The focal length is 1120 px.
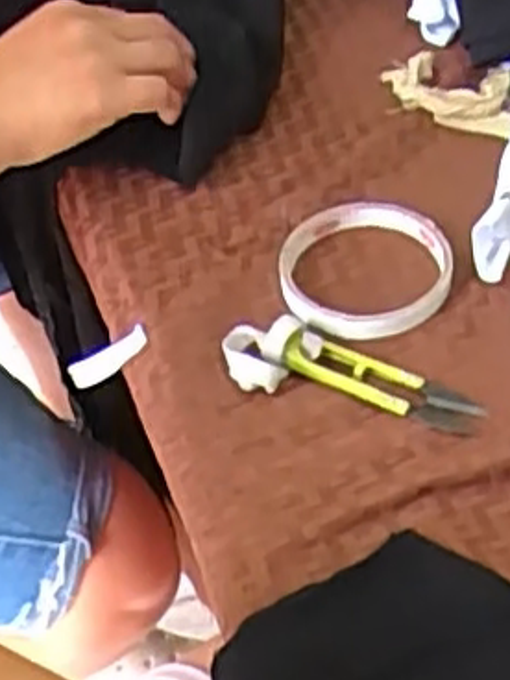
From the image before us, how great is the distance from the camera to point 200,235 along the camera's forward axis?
59.6 centimetres

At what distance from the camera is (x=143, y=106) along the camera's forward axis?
23.14 inches

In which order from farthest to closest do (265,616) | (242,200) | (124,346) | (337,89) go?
(337,89) → (242,200) → (124,346) → (265,616)

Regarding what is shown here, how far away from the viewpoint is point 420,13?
2.238 feet

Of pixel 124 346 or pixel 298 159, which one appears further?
pixel 298 159

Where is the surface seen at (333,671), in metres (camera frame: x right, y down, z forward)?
(0.030, 0.127, 0.423)

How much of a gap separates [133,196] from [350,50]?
0.583 feet

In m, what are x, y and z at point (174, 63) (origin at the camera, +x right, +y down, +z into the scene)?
(-0.041, -0.142, 0.596)

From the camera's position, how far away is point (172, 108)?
23.60 inches

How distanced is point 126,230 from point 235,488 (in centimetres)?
17.4

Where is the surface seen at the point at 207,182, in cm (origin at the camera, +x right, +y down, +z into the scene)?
(-2.5, -8.5, 61.6)

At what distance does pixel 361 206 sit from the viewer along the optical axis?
23.07 inches

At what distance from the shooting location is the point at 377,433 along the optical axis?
0.50 m

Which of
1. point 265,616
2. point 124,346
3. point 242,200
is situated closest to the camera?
point 265,616

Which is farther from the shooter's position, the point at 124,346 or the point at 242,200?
the point at 242,200

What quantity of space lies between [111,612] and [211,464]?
28.7cm

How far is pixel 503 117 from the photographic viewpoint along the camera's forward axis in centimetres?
62.7

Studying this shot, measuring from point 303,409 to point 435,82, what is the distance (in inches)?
9.82

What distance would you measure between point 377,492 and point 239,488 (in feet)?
0.20

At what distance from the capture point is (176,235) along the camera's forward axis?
0.60m

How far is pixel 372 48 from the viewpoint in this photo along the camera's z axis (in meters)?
0.68

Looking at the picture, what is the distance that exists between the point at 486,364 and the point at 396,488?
83mm

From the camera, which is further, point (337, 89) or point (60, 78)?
point (337, 89)
